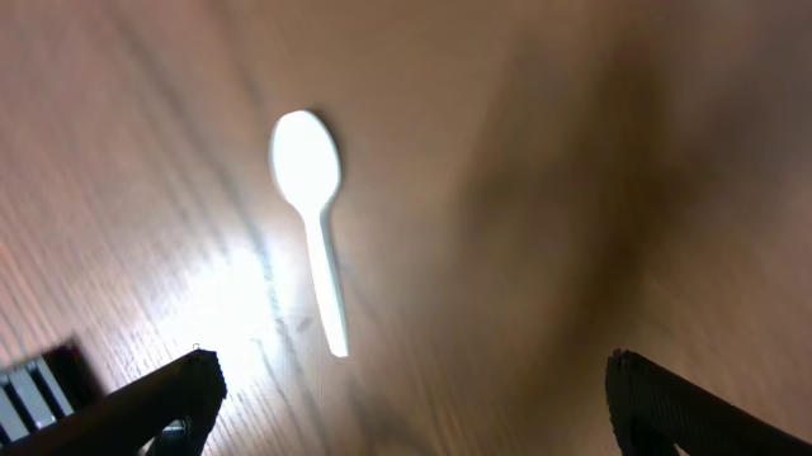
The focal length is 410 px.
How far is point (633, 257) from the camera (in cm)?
29.0
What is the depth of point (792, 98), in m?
0.282
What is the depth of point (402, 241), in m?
0.285
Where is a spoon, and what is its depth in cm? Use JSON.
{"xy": [306, 170], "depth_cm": 27.2}
